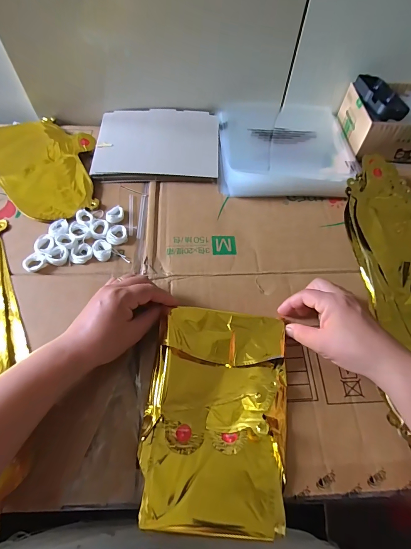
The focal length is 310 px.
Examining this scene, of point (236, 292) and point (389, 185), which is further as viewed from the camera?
point (389, 185)

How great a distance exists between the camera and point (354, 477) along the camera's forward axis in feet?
1.009

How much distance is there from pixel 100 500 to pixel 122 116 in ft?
1.870

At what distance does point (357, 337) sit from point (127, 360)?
0.816 feet

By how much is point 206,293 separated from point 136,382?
13.6 centimetres

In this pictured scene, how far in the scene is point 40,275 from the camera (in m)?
0.408

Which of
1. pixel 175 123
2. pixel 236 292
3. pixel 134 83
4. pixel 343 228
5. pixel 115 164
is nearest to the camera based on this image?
pixel 236 292

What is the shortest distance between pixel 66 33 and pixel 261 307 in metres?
0.560

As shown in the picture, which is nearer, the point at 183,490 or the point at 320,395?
the point at 183,490

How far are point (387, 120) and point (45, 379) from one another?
1.980 ft

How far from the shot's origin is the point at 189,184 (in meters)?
0.501

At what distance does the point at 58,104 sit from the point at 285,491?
2.288 feet

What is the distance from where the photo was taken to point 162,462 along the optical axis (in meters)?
0.300

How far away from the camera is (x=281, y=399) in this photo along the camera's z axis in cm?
33.3

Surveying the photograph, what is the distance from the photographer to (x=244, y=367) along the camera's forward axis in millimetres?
344

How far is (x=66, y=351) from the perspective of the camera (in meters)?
0.295

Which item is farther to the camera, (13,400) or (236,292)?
(236,292)

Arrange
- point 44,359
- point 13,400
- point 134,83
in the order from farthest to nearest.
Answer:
point 134,83
point 44,359
point 13,400

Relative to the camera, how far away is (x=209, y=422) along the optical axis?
0.319 meters

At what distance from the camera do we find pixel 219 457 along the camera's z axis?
30.5 centimetres

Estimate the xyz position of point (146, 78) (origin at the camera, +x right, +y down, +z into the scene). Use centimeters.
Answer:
(-12.3, -41.0, 64.0)

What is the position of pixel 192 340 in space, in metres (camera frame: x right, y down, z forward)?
(-0.015, 0.073, 0.339)

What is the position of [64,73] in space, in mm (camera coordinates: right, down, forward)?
(-255, -363, 554)
